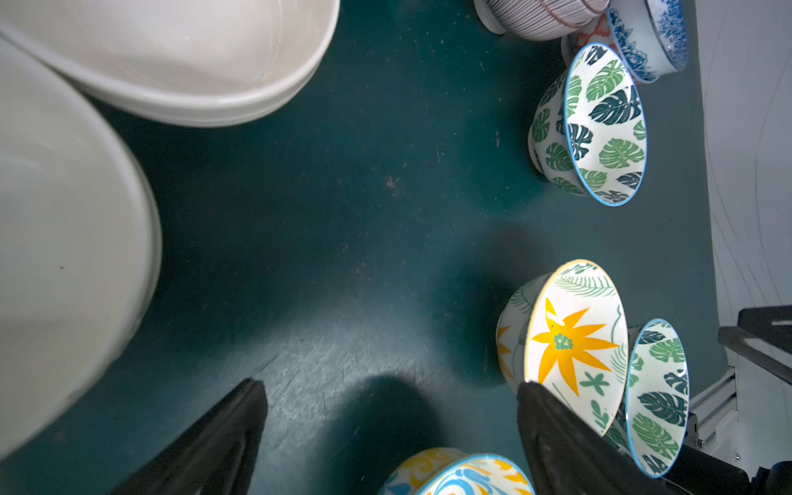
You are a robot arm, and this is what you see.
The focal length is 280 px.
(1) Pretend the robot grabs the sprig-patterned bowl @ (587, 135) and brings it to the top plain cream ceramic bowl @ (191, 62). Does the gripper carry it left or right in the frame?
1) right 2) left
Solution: 2
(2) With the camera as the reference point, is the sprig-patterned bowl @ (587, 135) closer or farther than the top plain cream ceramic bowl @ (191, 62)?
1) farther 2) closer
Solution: 1
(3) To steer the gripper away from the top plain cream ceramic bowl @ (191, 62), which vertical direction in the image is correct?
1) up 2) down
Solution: 2
